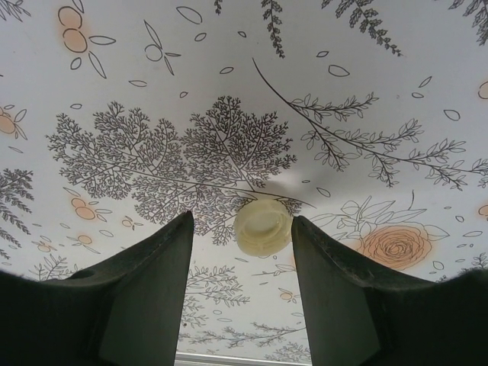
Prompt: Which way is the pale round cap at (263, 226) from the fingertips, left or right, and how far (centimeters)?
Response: right 1.1 centimeters

